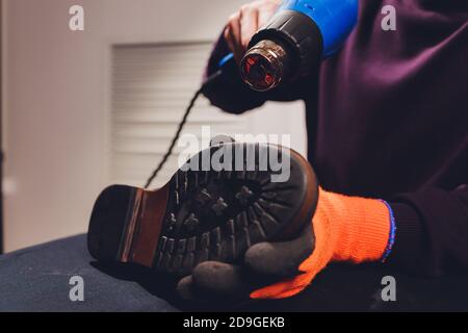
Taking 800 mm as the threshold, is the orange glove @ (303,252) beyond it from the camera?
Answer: no
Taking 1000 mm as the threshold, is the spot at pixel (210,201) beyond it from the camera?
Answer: no
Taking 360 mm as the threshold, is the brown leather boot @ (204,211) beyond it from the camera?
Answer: yes
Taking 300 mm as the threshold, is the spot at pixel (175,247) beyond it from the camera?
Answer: yes
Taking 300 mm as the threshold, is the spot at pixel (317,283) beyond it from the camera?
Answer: yes
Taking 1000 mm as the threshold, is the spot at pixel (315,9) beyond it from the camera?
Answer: no
